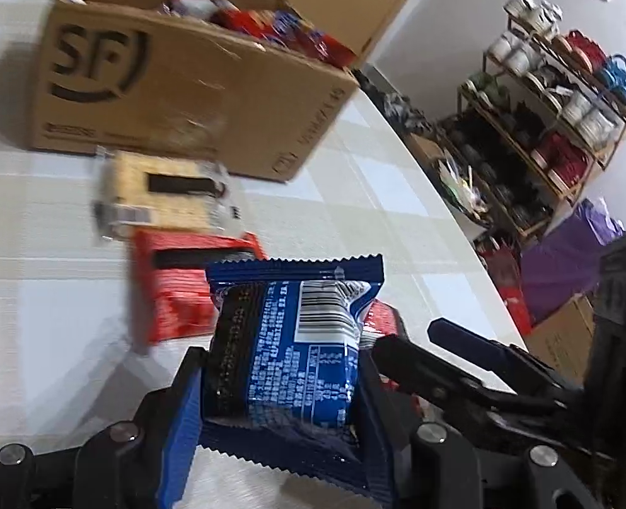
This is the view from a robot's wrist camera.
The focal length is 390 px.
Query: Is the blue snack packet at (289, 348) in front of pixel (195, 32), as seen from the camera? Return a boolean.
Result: true
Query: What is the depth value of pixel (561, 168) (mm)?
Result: 1247 millimeters
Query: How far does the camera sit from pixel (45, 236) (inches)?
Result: 7.1 inches
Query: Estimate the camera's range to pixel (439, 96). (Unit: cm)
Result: 194.5 centimeters
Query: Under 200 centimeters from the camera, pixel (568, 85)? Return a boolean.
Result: true
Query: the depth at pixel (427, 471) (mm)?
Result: 68 millimeters
